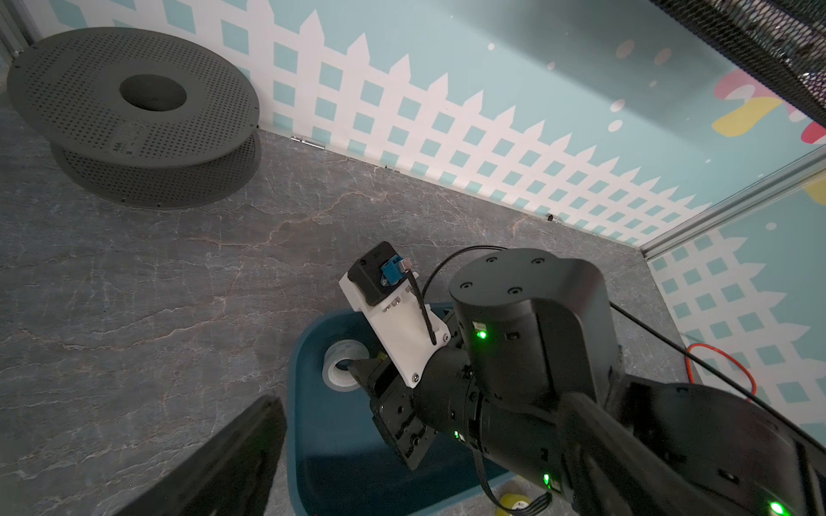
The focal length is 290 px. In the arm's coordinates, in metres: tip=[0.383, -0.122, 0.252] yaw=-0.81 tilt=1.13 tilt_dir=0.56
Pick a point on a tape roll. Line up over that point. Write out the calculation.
Tape roll: at (348, 350)
Where the gripper would land: (319, 449)
Offset right in the picture ≈ 0.012 m
Offset up in the picture ≈ 0.084 m
Picture right, in the arm's axes = (cos(yaw), sin(yaw)) = (cos(-0.81), sin(-0.81)) = (0.689, -0.724)
Picture up, in the arm's axes = (-sin(yaw), cos(yaw)) = (0.724, 0.689)
Move = offset right × picture right + offset up × picture up = 0.012 × (0.689, -0.724) + 0.084 × (0.724, 0.689) = (0.069, 0.049) m
Goal = tip + move = (0.383, -0.122) + (0.069, 0.049) = (0.452, -0.073) m
Distance to move = √(0.069² + 0.049²) = 0.085 m
Lined up before the move (within 0.02 m)? 0.085 ≥ 0.02, so no
